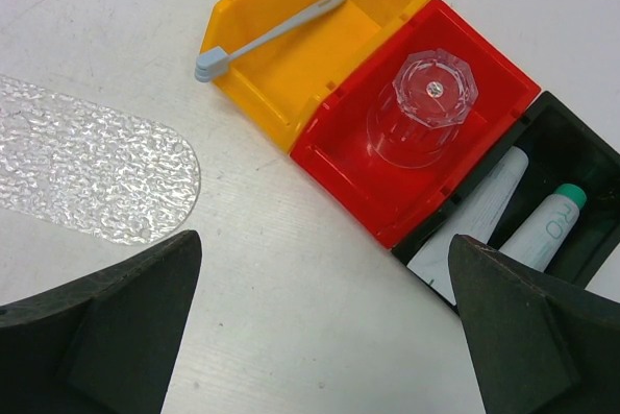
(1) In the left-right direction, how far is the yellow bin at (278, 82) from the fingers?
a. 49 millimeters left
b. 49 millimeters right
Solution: a
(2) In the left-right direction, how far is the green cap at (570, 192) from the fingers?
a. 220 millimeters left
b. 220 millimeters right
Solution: b
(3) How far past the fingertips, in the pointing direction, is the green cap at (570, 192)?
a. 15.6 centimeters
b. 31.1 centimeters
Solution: a
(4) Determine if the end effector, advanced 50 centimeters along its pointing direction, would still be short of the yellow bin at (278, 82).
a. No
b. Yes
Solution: a
